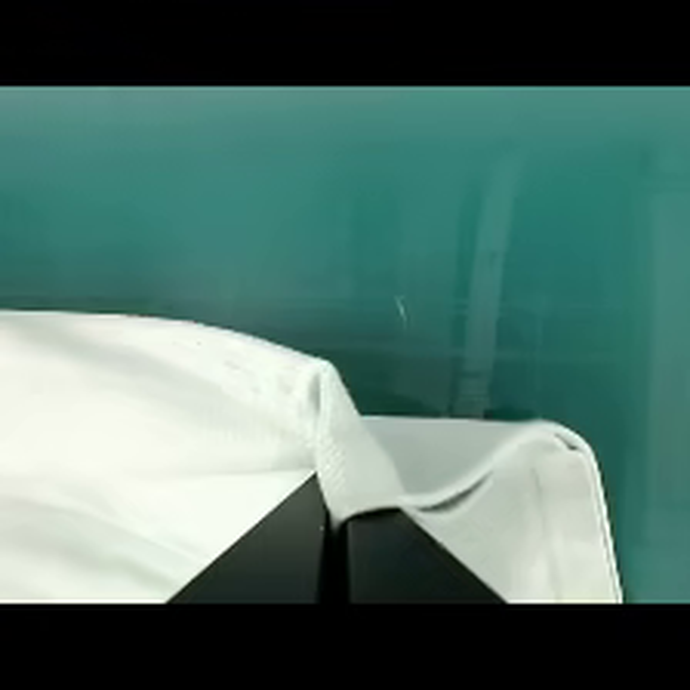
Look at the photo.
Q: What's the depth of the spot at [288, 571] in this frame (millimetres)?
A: 113 millimetres
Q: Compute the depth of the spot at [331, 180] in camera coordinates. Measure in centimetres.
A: 31.3 centimetres
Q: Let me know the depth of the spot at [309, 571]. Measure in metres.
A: 0.114 metres
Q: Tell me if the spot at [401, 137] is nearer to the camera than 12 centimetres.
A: no
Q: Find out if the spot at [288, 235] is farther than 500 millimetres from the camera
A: no
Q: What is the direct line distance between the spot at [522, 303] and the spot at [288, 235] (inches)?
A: 4.1 inches
